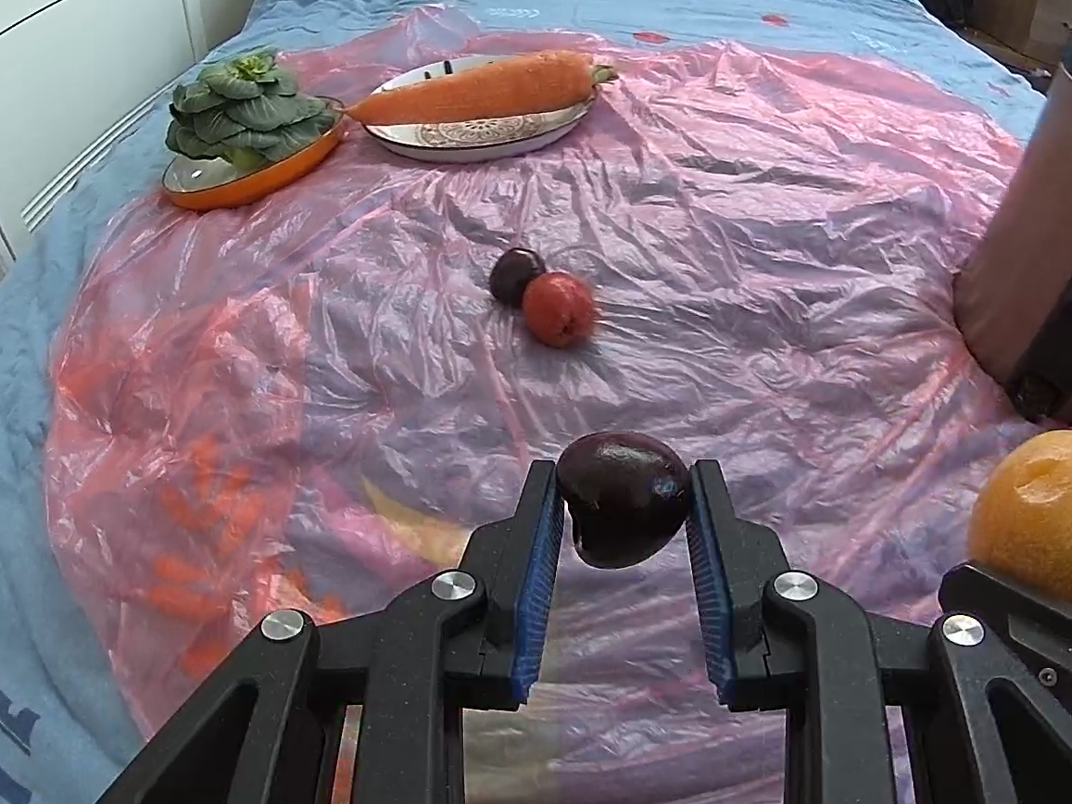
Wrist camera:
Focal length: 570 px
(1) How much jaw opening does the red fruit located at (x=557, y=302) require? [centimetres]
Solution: 3.1cm or so.
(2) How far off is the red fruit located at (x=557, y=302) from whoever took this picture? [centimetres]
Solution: It's 24.6cm away.
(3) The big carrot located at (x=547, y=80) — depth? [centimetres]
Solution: It's 40.4cm away.
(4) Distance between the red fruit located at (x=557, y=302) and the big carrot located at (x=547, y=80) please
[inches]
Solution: I get 9.5in.
